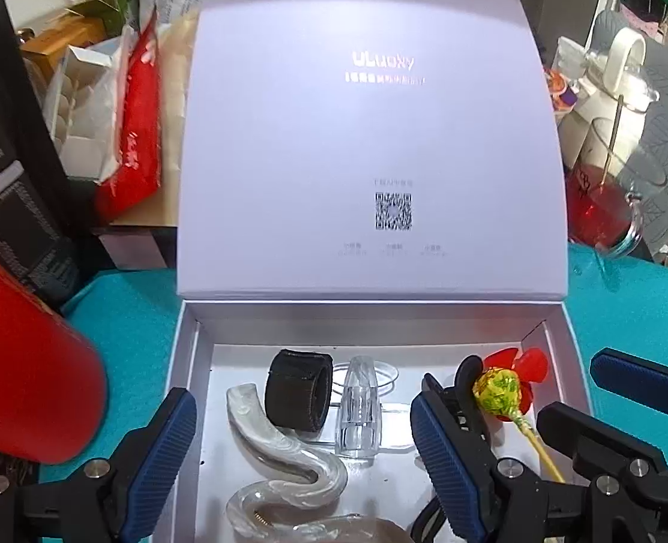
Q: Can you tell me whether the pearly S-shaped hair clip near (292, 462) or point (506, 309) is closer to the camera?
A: the pearly S-shaped hair clip near (292, 462)
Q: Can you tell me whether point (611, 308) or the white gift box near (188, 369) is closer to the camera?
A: the white gift box near (188, 369)
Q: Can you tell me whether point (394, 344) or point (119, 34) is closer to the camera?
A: point (394, 344)
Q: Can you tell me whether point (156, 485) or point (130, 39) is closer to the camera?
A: point (156, 485)
